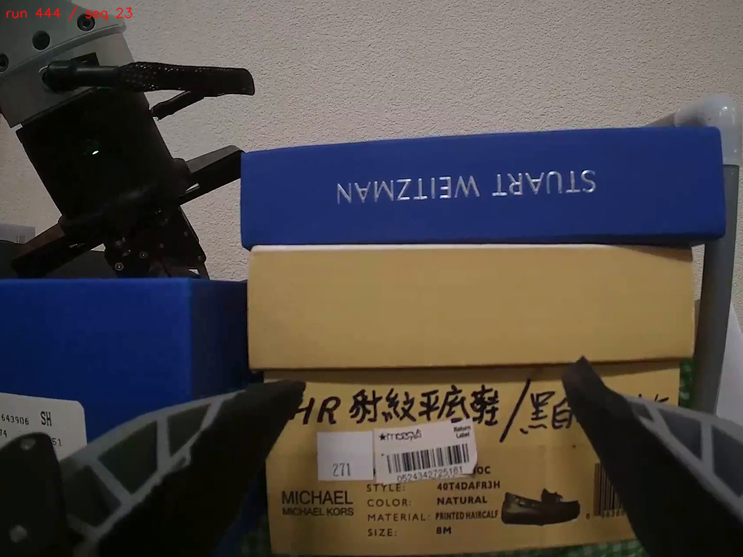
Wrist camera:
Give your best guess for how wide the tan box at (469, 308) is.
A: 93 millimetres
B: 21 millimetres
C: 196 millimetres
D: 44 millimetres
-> D
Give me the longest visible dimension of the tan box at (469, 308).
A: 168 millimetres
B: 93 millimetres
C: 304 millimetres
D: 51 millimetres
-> A
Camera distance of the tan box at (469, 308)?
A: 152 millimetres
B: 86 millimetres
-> A
